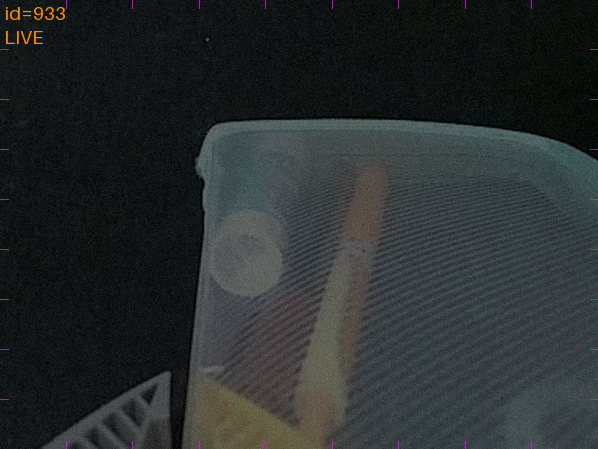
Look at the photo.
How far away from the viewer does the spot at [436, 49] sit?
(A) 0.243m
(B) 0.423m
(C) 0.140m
A
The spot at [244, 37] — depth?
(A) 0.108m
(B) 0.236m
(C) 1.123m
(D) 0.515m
B
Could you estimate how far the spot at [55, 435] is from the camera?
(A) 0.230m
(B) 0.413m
A
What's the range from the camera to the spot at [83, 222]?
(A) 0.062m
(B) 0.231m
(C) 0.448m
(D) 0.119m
B
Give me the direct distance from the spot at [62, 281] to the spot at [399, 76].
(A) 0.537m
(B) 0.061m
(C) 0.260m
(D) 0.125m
D
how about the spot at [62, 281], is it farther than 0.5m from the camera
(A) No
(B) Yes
A
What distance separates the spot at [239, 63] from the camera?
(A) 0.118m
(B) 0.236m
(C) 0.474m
B
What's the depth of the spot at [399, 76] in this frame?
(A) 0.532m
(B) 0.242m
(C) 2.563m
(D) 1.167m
B
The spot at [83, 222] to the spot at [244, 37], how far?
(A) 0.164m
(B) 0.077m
B
